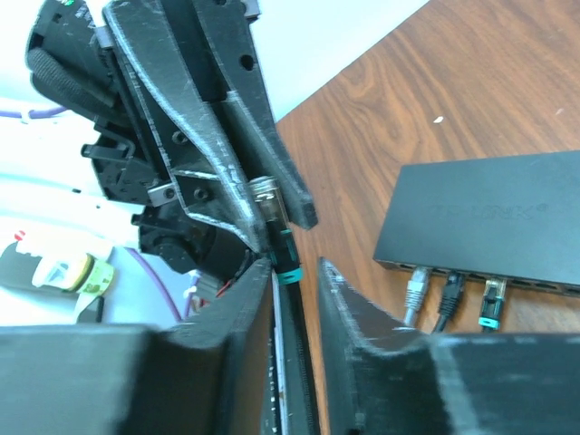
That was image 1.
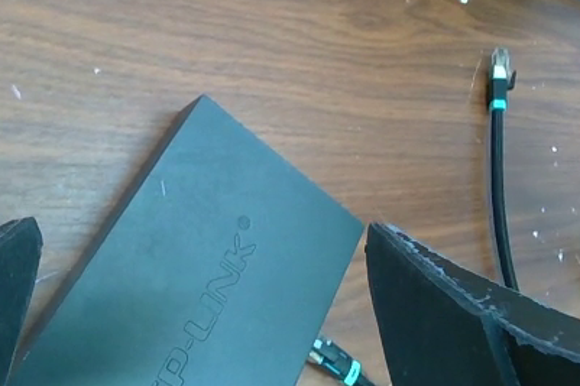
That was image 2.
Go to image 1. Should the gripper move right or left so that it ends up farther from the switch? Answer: Left
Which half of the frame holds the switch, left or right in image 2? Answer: Left
